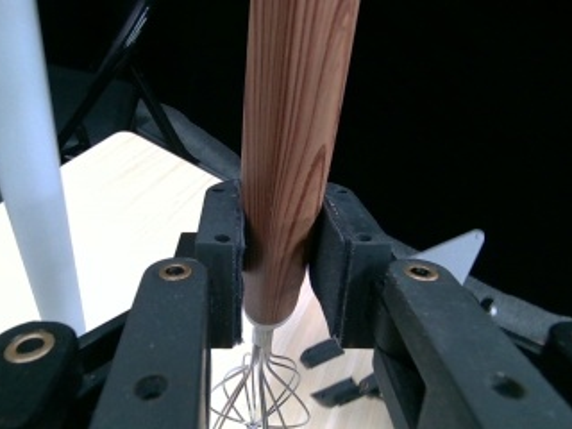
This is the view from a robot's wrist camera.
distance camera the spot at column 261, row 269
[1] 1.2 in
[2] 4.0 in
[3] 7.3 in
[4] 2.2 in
[2]
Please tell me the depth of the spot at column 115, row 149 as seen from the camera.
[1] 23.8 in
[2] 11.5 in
[1]
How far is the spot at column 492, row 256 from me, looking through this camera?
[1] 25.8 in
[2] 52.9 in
[2]
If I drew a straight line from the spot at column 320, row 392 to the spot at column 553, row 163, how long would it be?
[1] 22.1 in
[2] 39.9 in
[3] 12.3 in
[2]
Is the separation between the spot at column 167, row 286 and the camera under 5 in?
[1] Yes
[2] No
[1]
